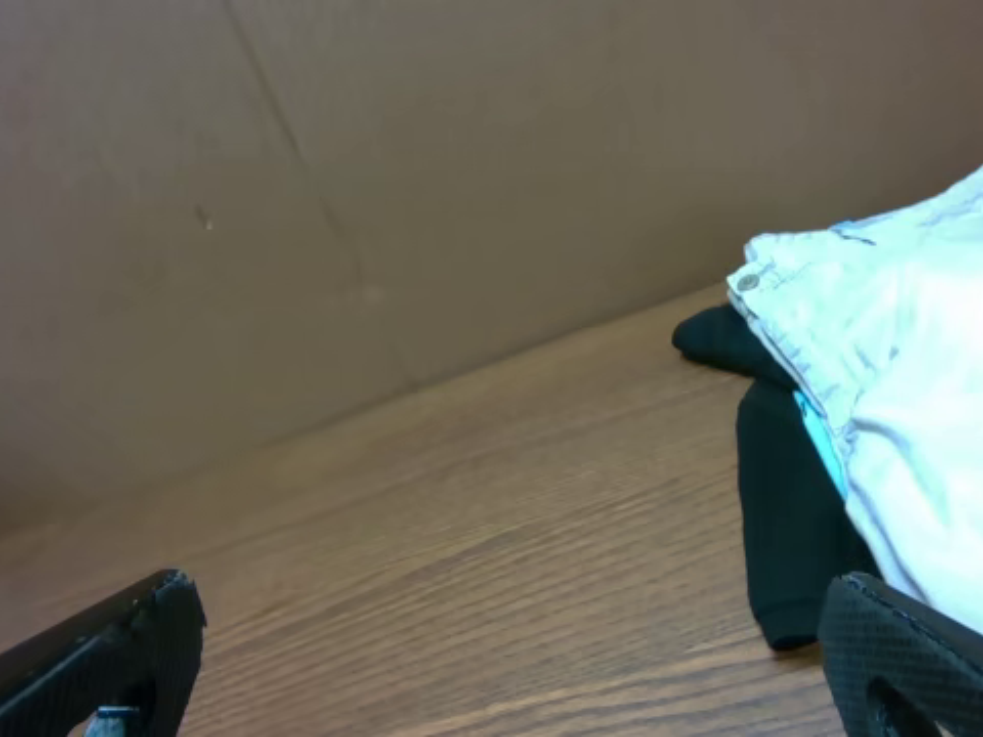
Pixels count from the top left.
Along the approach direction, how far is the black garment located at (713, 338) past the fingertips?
0.386m.

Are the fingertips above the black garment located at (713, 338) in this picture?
No.

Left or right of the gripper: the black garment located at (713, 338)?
Right.

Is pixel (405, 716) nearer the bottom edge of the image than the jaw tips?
Yes.

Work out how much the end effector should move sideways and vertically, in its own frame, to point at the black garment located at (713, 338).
0.148m to the right, 0.115m down.

